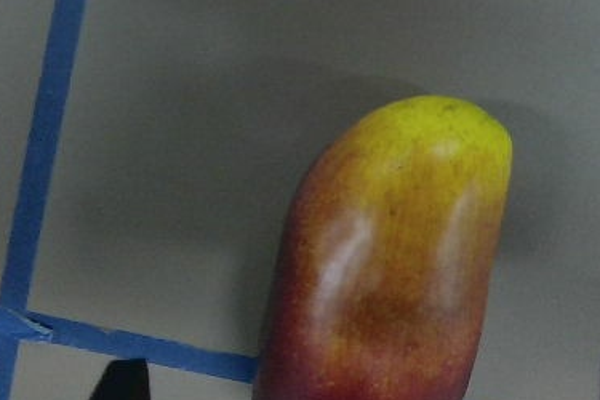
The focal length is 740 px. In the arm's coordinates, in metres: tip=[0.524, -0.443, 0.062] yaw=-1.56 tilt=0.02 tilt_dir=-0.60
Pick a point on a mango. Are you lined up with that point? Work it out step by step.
Mango: at (392, 229)
Where the gripper would land: (363, 328)
Gap right in the picture ≈ 0.008 m
Gap up in the picture ≈ 0.025 m
Picture right, in the arm's axes = (cos(yaw), sin(yaw)) = (cos(-1.56), sin(-1.56)) = (0.011, -1.000)
Picture up, in the arm's axes = (-sin(yaw), cos(yaw)) = (1.000, 0.011)
Move = gap right × picture right + gap up × picture up = 0.008 × (0.011, -1.000) + 0.025 × (1.000, 0.011) = (0.025, -0.008) m
Goal = tip + move = (0.524, -0.443) + (0.025, -0.008) = (0.549, -0.451) m
Distance to move = √(0.025² + (-0.008)²) = 0.026 m
Lined up (within 0.02 m)? 0.026 ≥ 0.02, so no
